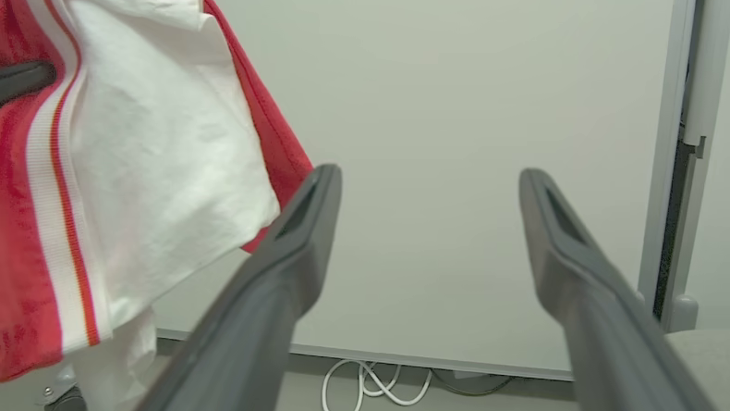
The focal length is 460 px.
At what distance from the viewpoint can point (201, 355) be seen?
0.222 ft

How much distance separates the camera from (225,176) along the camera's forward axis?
19.9cm

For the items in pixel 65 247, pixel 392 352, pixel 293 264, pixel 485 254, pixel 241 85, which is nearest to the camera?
pixel 293 264

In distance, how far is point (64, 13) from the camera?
0.176 m

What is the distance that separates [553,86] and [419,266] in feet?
1.215

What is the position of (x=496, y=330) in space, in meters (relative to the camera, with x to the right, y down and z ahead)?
(0.229, 0.217, 0.787)

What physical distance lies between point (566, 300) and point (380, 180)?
0.679 m

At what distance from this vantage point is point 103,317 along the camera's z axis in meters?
0.184

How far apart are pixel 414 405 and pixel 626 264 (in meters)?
0.454

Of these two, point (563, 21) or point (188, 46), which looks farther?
point (563, 21)

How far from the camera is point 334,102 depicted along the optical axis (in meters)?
0.730

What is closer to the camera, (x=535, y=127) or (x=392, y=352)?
(x=535, y=127)

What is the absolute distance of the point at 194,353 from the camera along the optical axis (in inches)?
2.70

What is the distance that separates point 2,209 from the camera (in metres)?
0.176

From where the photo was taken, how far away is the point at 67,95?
0.588ft

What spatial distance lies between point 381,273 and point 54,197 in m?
0.660

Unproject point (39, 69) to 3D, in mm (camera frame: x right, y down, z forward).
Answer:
(-123, -52, 183)

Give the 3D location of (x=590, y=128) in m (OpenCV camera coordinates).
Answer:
(0.335, -0.113, 0.627)

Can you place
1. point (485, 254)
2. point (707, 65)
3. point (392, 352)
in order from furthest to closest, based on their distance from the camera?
point (392, 352)
point (485, 254)
point (707, 65)

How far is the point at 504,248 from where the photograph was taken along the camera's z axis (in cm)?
73.2

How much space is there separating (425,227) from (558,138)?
0.260 meters

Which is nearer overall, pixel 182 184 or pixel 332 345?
pixel 182 184

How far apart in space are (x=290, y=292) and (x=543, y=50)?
638mm
